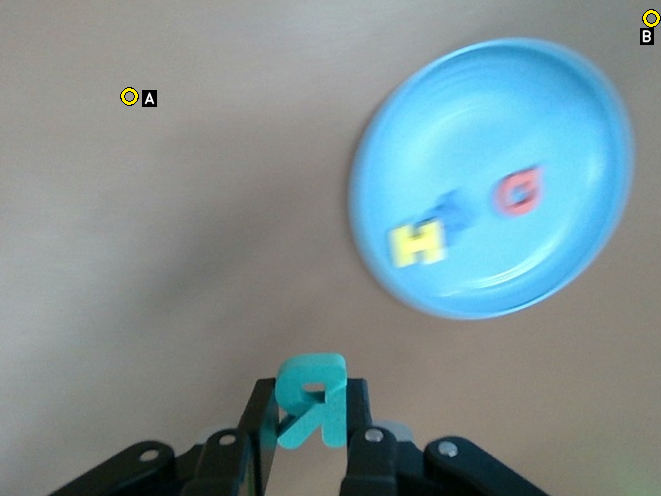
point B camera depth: 11.4 inches.
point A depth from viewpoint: 11.3 inches.
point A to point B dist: 14.2 inches.
